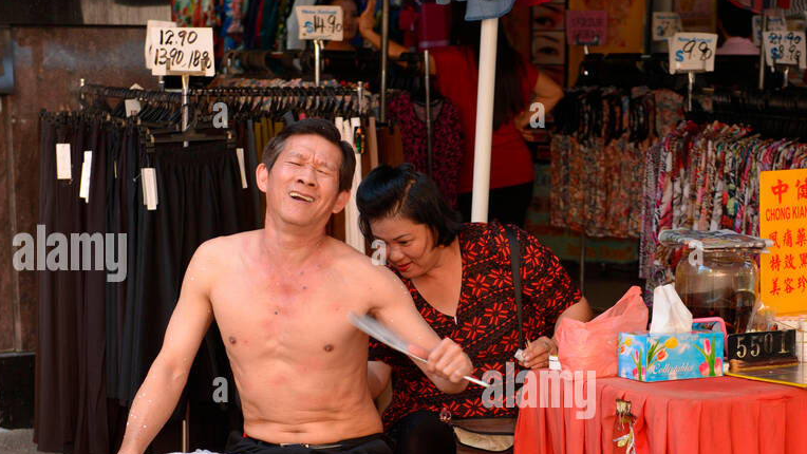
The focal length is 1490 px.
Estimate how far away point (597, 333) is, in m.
4.53
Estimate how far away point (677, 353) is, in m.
4.41
